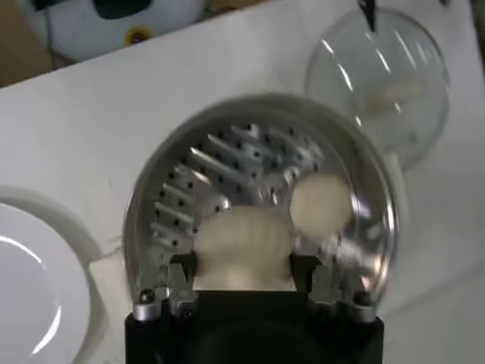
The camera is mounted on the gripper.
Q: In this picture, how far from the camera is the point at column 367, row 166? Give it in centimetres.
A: 36.6cm
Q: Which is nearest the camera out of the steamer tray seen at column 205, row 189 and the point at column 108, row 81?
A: the steamer tray seen at column 205, row 189
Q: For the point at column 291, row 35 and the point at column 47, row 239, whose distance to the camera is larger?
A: the point at column 291, row 35
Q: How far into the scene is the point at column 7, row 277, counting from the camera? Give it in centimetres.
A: 46.2cm
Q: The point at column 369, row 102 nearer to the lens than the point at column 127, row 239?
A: nope
